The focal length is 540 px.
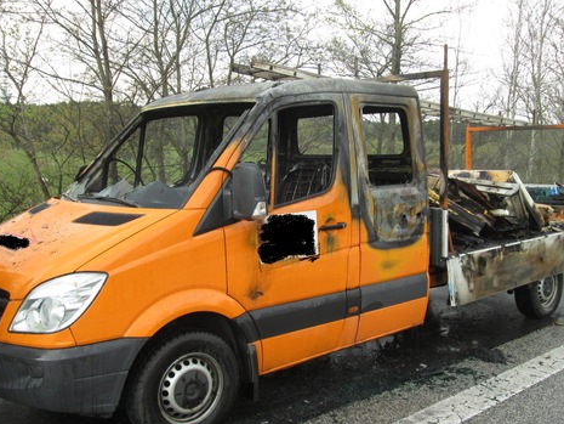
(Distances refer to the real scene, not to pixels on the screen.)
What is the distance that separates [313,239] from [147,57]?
728cm

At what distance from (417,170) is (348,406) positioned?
186cm

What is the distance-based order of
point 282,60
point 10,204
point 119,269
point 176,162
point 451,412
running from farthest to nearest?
point 282,60
point 10,204
point 176,162
point 451,412
point 119,269

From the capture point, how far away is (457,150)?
35.9 ft

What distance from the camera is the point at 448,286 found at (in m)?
4.41

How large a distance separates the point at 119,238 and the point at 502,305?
4943 millimetres

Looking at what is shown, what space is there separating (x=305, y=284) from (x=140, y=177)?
4.85 feet

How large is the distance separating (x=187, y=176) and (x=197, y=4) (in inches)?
283

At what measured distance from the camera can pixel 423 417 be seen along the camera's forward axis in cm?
349

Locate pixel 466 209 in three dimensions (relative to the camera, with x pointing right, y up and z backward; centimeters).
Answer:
(178, 2, -515)

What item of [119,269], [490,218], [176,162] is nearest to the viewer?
[119,269]

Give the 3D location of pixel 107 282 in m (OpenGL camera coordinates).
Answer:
(-0.89, -0.36, -2.79)

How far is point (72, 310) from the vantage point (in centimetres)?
276

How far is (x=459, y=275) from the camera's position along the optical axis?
14.5 feet

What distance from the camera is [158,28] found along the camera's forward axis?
9.70 metres

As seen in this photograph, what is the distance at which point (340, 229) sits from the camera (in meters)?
3.65

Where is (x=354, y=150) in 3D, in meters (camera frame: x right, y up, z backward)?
(0.51, 0.43, -3.78)

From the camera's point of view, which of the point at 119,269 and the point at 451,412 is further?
the point at 451,412

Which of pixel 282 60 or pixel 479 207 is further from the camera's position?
pixel 282 60

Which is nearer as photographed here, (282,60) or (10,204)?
(10,204)

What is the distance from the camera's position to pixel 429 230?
173 inches

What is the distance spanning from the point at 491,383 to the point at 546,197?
3627 millimetres

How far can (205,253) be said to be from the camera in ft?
10.2
